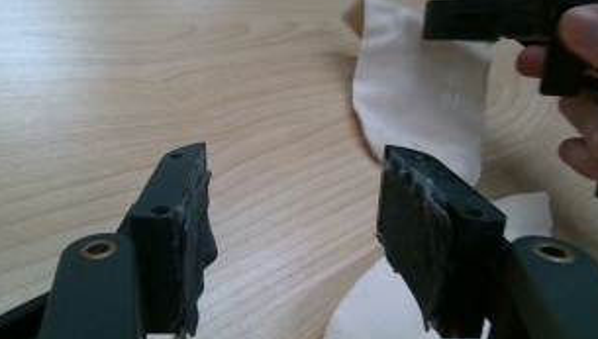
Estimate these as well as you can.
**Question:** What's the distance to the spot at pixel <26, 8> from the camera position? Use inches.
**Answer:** around 8.1 inches

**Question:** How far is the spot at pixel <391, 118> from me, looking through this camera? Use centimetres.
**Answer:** around 27.3 centimetres

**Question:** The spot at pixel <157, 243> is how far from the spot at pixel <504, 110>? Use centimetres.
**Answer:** around 36.2 centimetres

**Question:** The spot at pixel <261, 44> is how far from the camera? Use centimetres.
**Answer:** around 28.1 centimetres

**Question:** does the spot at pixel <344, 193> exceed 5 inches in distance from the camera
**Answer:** yes

